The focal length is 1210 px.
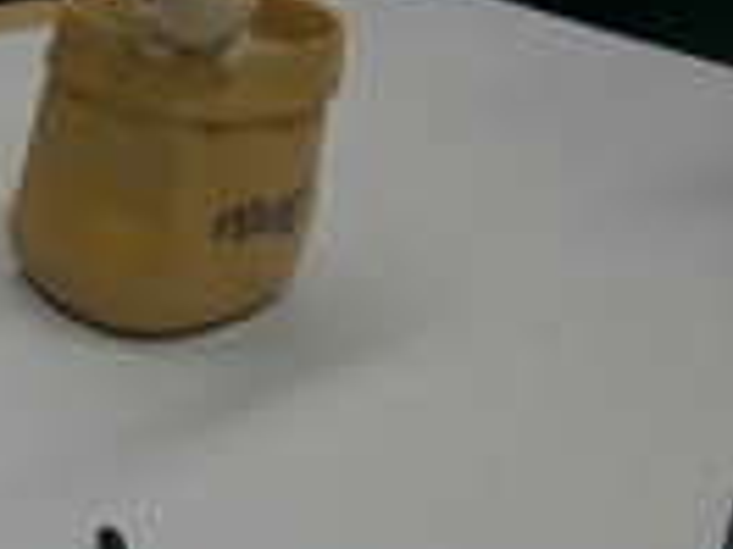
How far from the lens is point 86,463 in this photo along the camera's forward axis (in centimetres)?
26.3

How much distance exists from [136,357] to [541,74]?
397 millimetres

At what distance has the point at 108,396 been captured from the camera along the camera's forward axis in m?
0.291

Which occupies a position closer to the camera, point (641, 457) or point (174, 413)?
point (174, 413)

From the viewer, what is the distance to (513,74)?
25.71 inches

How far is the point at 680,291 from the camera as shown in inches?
16.96

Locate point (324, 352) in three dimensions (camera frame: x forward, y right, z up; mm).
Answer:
(339, -12, -21)

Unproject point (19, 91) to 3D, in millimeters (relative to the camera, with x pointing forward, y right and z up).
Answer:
(487, -141, 76)

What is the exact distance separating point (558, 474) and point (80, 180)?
0.139 meters

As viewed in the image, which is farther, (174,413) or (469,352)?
(469,352)

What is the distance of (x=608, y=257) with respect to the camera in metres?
0.445

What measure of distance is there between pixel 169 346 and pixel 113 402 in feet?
0.115

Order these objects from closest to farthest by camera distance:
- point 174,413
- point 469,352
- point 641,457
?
1. point 174,413
2. point 641,457
3. point 469,352

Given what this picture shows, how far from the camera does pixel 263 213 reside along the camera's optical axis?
324 mm

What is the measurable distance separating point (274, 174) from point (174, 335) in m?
0.050

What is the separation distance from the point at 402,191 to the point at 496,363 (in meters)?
0.127

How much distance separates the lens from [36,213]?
12.54 inches

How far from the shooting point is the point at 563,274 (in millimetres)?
424

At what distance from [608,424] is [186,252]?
118mm

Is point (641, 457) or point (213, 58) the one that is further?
point (641, 457)

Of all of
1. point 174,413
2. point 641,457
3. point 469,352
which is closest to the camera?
point 174,413

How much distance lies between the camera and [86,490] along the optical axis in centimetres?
25.4

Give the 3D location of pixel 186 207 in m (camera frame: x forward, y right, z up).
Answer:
(0.306, -0.046, 0.017)
